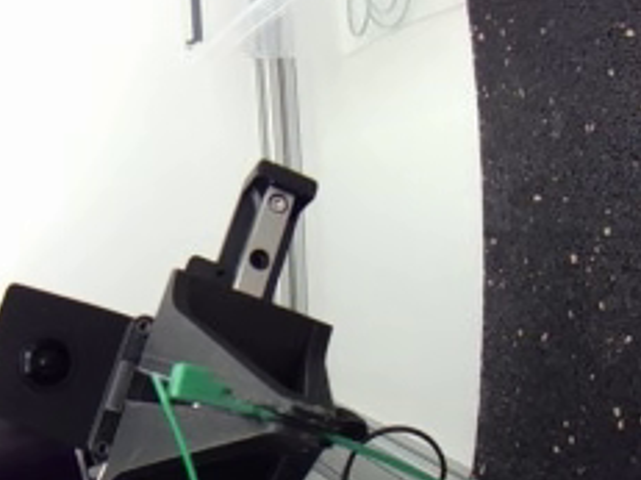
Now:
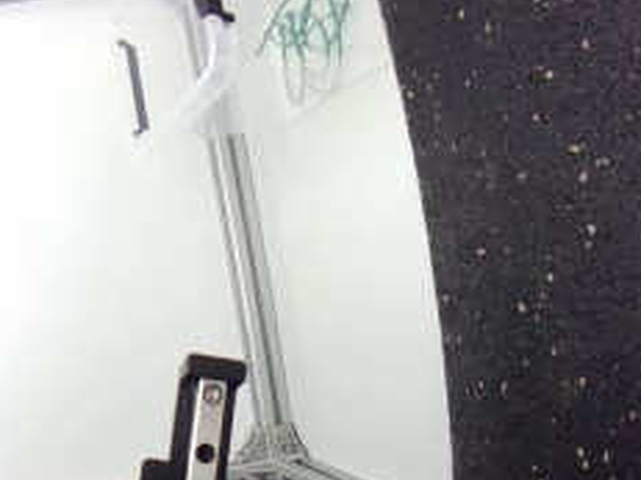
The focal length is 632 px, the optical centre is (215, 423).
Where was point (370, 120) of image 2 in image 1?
[434, 58]
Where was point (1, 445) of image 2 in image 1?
hidden
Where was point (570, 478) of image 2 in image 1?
[602, 437]
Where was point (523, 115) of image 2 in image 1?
[597, 68]
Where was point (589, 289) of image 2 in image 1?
out of view
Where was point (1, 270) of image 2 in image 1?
[31, 167]
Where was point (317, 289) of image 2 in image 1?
[354, 224]
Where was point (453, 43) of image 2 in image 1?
out of view
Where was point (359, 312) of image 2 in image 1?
[397, 249]
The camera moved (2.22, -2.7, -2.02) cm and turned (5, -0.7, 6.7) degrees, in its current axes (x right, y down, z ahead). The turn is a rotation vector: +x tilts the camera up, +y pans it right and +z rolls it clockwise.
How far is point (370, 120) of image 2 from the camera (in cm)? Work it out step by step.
Same point in image 1: (434, 58)
Lens distortion: too large to triangulate
Depth by eye ≈ 50.7 cm
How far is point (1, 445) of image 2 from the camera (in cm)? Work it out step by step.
Same point in image 1: hidden, so can't triangulate
Depth by eye ≈ 75.9 cm
